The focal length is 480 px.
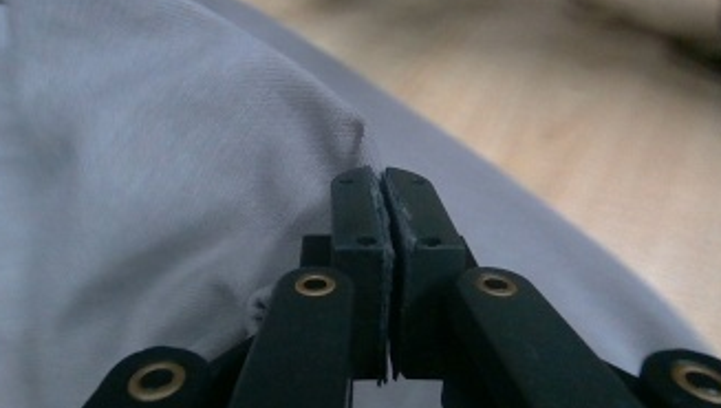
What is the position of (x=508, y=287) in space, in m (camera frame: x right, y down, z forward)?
(0.022, 0.013, 0.073)

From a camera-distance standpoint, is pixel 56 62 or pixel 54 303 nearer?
pixel 54 303

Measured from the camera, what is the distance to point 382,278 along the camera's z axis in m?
0.08

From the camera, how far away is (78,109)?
0.12 meters

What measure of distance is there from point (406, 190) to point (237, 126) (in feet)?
0.16

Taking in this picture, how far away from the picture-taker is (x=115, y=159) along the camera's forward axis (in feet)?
0.37

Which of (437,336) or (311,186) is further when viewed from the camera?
(311,186)

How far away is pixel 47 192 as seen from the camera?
125mm

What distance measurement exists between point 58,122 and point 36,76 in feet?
0.07

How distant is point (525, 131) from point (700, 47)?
0.10 meters

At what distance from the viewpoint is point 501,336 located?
62 millimetres

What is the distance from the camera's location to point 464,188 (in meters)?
0.16

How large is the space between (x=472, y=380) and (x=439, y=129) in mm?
122

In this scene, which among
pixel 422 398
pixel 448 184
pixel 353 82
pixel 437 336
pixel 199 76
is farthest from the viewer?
pixel 353 82

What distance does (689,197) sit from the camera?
0.18 meters

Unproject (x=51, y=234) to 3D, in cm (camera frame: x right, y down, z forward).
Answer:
(-7.7, 0.8, 11.5)

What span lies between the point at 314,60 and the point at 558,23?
11.2 cm

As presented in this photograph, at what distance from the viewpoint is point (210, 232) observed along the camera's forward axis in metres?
0.11

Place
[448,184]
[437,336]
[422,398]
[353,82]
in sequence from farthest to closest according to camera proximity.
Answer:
1. [353,82]
2. [448,184]
3. [422,398]
4. [437,336]

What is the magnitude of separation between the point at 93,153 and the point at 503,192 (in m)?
0.12

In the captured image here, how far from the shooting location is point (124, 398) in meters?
0.05

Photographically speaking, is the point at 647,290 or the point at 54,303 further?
the point at 647,290

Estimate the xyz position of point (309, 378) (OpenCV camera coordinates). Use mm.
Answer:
(-6, 20, 55)
